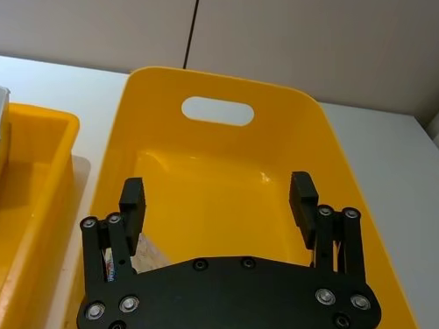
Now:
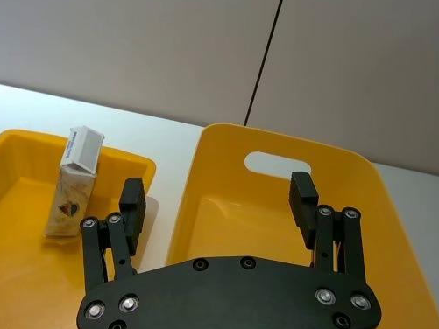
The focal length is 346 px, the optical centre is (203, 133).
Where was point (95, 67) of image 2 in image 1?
[1, 11]
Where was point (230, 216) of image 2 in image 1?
[171, 170]
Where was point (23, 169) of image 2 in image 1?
out of view
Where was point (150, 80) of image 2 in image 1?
[71, 25]
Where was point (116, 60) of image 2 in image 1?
[26, 1]
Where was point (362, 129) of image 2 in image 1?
[307, 68]
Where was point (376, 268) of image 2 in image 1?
hidden
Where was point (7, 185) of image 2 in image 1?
out of view
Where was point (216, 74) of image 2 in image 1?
[148, 14]
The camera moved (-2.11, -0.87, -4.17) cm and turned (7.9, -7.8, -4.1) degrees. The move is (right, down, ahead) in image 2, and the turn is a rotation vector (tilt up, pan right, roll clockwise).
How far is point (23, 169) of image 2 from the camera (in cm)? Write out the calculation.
Same point in image 1: out of view, so can't triangulate
Depth by eye ≈ 41.2 cm
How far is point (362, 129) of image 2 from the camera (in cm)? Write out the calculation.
Same point in image 1: (307, 68)
Lens distortion: small
Corrected for the turn = (307, 68) rotated by (-7.9, 7.8, 4.1) degrees = (362, 124)
Shift in y = 124 - 129 = -5 px, too small to triangulate
Depth by eye ≈ 56.9 cm
